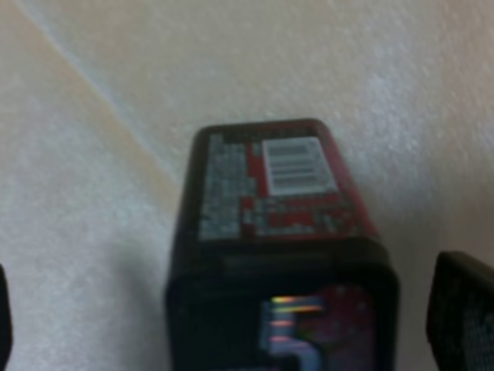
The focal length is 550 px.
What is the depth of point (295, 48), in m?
0.16
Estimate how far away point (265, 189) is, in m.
0.12
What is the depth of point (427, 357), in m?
0.20
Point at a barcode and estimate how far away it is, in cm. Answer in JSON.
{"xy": [295, 162], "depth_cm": 13.3}
